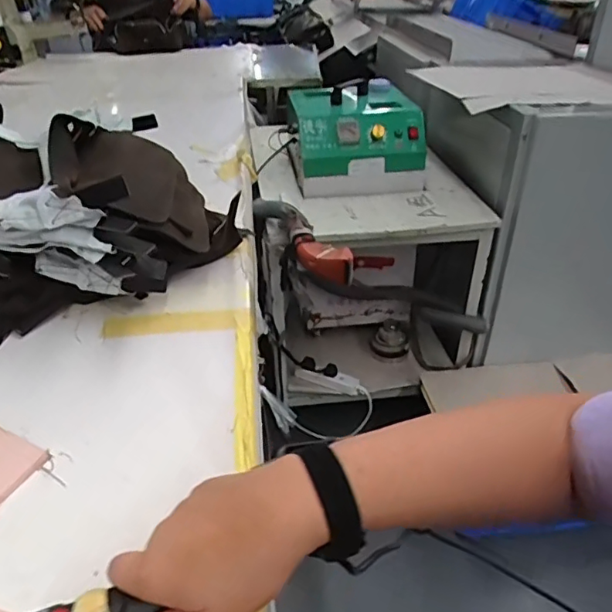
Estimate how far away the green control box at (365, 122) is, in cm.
134.7
